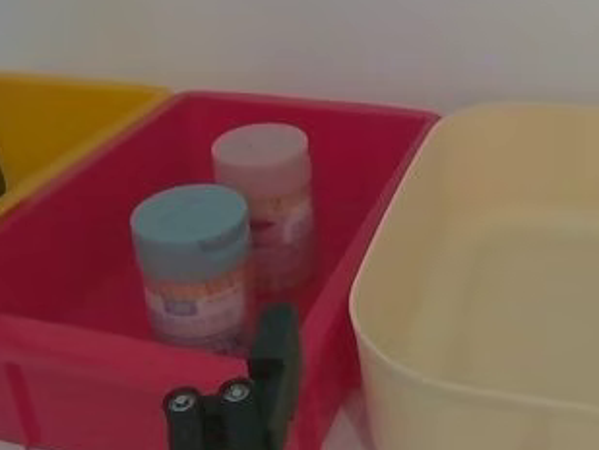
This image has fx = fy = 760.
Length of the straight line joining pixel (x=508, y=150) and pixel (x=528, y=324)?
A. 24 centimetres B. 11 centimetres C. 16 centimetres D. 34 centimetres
B
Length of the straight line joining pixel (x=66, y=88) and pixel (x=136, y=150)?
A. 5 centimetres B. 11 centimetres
B
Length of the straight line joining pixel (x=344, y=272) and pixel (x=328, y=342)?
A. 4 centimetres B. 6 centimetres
A
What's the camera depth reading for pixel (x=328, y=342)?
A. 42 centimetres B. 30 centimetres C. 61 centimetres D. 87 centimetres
B
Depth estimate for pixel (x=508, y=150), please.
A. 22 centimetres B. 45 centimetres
B
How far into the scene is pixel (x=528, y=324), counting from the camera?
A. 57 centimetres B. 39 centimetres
B
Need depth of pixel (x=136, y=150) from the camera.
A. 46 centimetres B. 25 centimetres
A
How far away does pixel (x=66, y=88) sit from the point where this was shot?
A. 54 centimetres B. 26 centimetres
A
